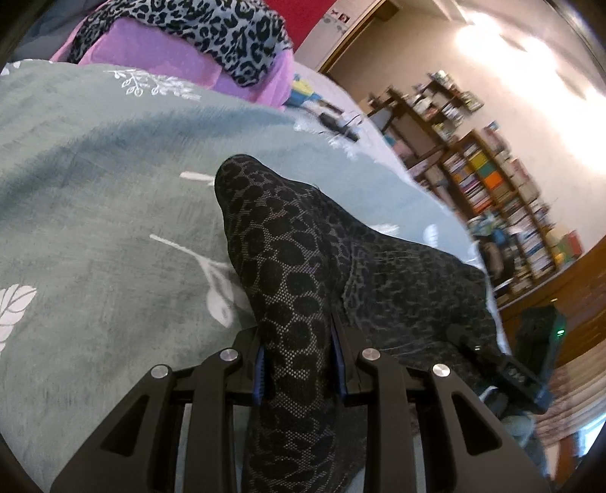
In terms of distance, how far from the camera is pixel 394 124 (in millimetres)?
2743

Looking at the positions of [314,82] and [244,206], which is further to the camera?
[314,82]

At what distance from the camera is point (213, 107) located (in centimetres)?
22.2

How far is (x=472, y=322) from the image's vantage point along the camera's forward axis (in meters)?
0.190

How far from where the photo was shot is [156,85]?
0.185 metres

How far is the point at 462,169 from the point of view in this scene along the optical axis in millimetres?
1878

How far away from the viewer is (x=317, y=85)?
4.500 feet

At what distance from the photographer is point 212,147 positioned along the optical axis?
0.722 ft

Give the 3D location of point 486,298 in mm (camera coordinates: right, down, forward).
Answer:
(232, 58, 218)

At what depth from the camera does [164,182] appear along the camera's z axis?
6.84 inches

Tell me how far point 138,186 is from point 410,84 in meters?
3.754

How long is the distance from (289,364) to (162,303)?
101 millimetres

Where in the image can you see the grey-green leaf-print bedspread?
(94, 227)

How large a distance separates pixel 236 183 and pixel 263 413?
11.9cm

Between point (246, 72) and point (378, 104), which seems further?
point (378, 104)

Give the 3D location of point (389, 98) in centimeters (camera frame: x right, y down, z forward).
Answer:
(120.2, -205.9, 248.0)

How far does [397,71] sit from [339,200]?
13.054ft

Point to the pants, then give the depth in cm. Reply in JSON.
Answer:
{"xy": [295, 273], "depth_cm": 9.8}

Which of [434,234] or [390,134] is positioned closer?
[434,234]
